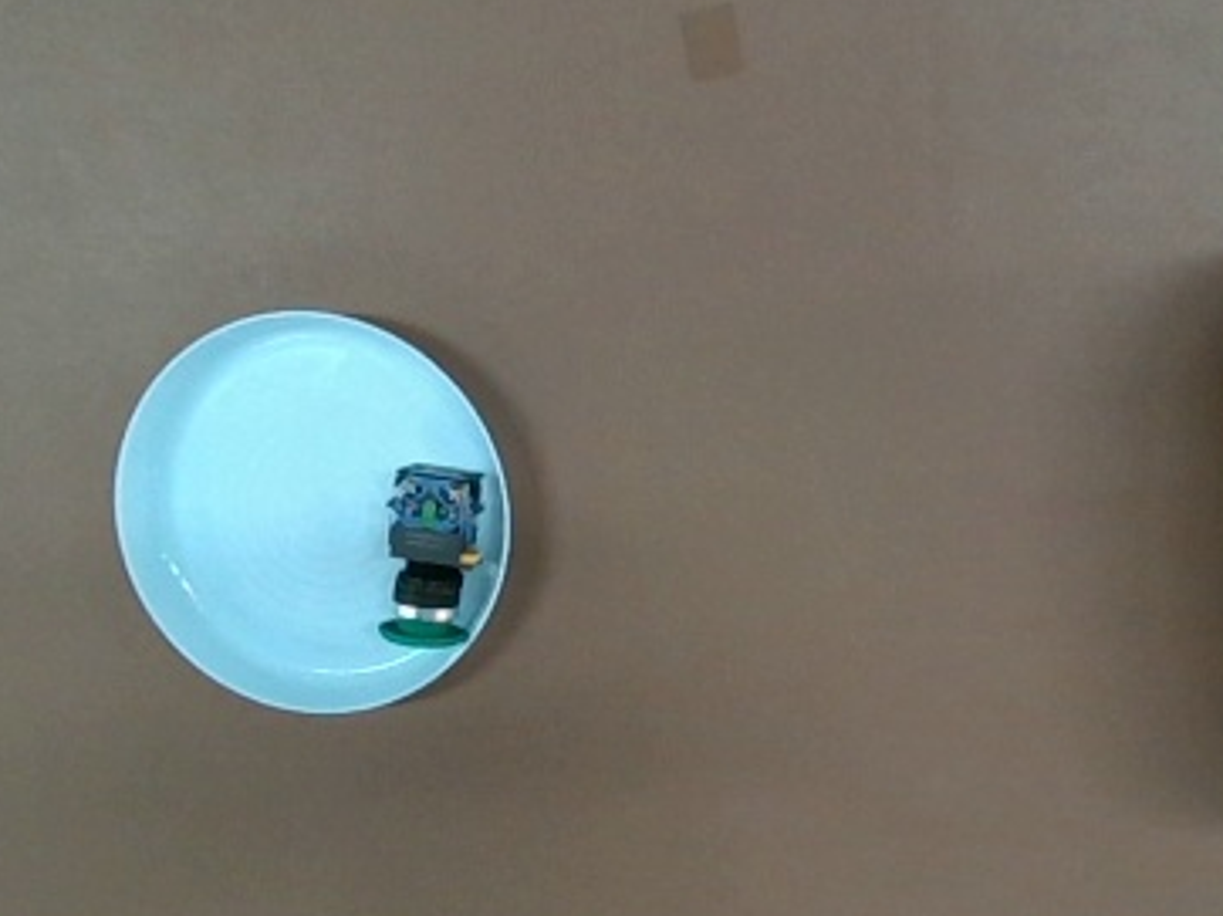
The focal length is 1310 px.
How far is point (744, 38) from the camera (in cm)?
55.6
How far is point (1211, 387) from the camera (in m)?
0.560
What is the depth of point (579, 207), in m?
0.573
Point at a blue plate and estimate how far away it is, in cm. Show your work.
Location: (271, 434)
Edge pixels: (312, 312), (312, 711)
Span in the image = 711 - 312 = 399 px
Physical span ≈ 18.3 cm
Distance = focal length * physical span / span in the image = 1310 * 18.3 / 399 = 60.1 cm
